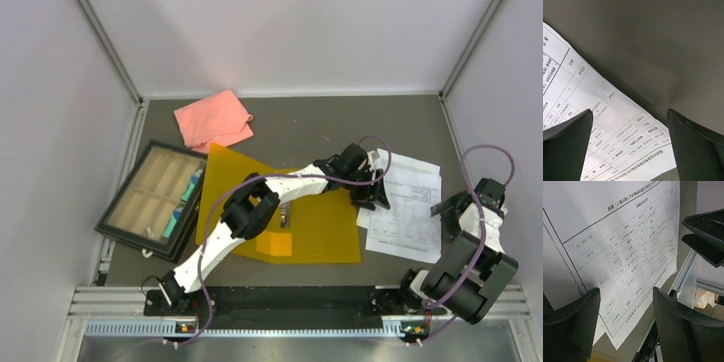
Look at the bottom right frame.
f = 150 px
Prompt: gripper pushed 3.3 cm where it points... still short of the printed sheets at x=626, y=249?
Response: yes

